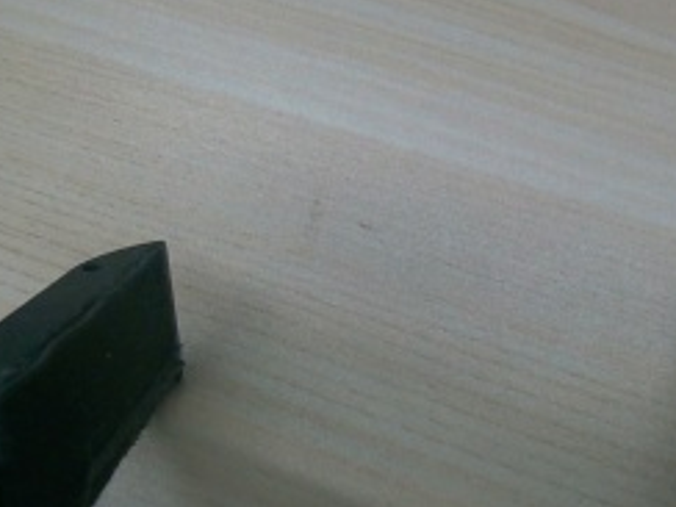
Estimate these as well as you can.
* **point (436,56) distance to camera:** 12.7 centimeters
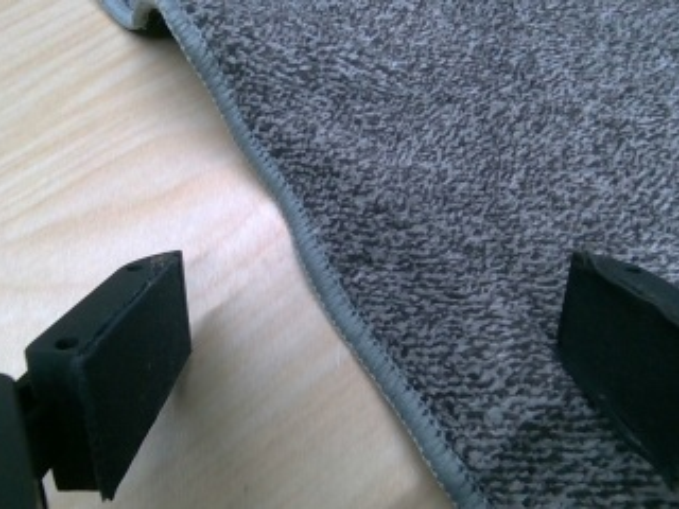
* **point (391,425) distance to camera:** 8.9 centimeters
